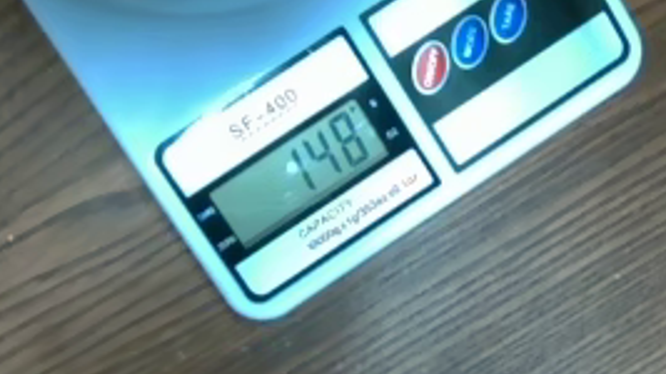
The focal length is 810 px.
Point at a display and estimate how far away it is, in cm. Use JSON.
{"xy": [333, 150], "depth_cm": 24.7}
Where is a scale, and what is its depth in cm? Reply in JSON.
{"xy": [323, 95], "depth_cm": 24.3}
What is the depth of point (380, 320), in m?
0.265
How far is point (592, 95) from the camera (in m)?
0.254
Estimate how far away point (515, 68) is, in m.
0.250
